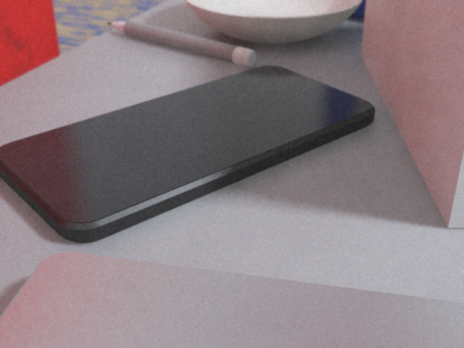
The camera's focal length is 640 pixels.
**Question:** the camera and the bowl seen at (273, 25) more than 29 cm apart?
**Answer:** yes

**Question:** the camera and the pen seen at (187, 43) more than 30 cm apart?
**Answer:** yes

**Question:** the camera and point (356, 300) more than 38 cm apart?
**Answer:** no

**Question:** the camera and the phone seen at (174, 148) more than 20 cm apart?
**Answer:** yes

**Question:** the camera and point (415, 338) more than 28 cm apart?
**Answer:** no

**Question:** the camera and point (125, 317) more than 36 cm apart?
**Answer:** no

**Question:** Of the two, point (365, 220) and point (294, 301), which is closest to the camera? Reply in plain English.
**Answer:** In this photo, of point (365, 220) and point (294, 301), the one closer to the camera is point (294, 301).

